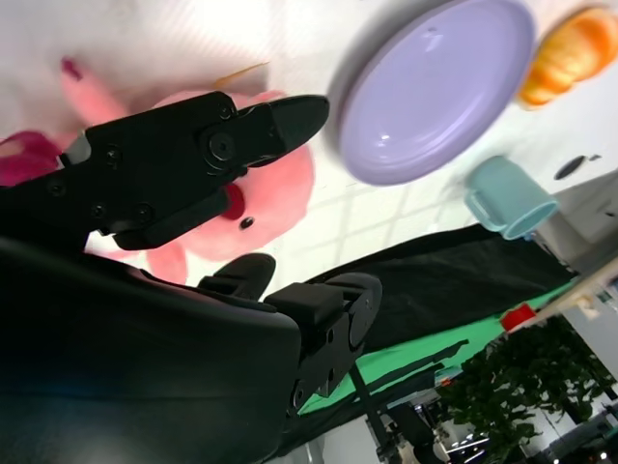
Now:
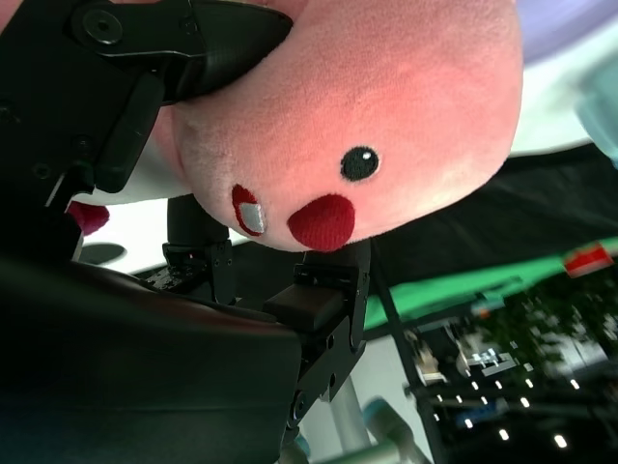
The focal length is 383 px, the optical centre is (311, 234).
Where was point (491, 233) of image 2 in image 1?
[436, 301]
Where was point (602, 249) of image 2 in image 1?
[528, 308]
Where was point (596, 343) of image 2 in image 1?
[564, 412]
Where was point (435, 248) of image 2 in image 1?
[391, 319]
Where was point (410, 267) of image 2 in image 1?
[371, 337]
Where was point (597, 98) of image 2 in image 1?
[477, 191]
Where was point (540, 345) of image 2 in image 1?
[512, 420]
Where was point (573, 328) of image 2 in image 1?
[539, 397]
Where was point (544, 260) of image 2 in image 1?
[485, 322]
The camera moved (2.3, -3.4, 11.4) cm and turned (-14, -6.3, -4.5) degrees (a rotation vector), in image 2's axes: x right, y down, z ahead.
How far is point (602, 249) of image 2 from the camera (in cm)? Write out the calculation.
Same point in image 1: (528, 308)
Lens distortion: small
With the camera's turn undone = (528, 308) rotated by (14, 6.3, 4.5) degrees = (578, 235)
Parallax in x = 578 − 602 = -24 px
Pixels from centre = 578 − 311 = 267 px
Depth = (focal length × move right − pixels from centre × move ahead) ÷ parallax = (383 × 2.3 − 267 × 11.4) ÷ (-24) = (880.9 − 3043.8) ÷ (-24) = -2162.9 ÷ (-24) = 90.1 cm
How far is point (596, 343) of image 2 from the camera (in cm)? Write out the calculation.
Same point in image 1: (564, 412)
Lens distortion: small
With the camera's turn undone = (564, 412) rotated by (14, 6.3, 4.5) degrees = (592, 337)
Parallax in y = 337 − 343 = -6 px, too small to triangulate
Estimated depth ≈ 421.5 cm
